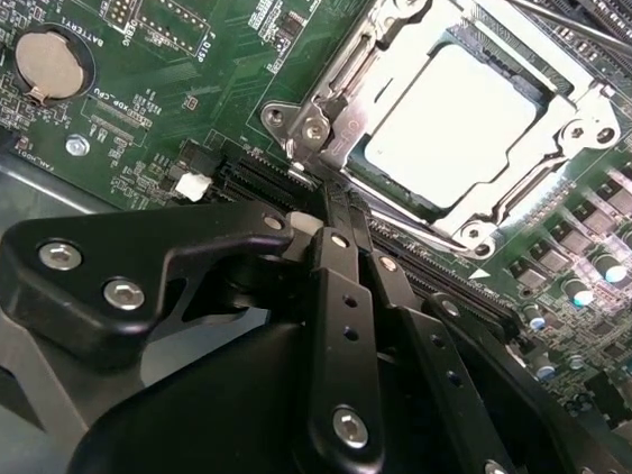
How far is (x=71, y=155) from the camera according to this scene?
152 mm

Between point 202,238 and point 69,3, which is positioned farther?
point 69,3

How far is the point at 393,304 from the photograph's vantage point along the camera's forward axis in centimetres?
10.6

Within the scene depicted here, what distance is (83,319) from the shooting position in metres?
0.063

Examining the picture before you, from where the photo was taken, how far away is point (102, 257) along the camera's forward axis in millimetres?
73

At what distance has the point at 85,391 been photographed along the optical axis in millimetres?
64

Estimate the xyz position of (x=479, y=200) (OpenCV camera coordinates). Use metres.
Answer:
(0.057, -0.013, 0.155)

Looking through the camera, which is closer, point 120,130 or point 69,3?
point 69,3

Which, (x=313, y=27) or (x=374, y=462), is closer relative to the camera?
(x=374, y=462)

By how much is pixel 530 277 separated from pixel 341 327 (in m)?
0.118

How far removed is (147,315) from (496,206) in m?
0.131

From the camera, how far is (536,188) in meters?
0.153

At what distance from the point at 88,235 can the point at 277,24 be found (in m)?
0.088

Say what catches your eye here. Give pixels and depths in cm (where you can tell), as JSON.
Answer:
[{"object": "green motherboard", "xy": [171, 69], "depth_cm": 13.7}, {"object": "thin wire locking lever", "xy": [575, 24]}, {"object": "cpu cover", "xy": [547, 164], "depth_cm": 15.1}]

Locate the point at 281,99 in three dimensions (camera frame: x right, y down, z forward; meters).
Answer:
(-0.011, -0.044, 0.143)

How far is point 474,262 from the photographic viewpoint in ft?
0.582

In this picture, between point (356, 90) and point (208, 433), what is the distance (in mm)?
106

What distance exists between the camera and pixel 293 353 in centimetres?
8.1
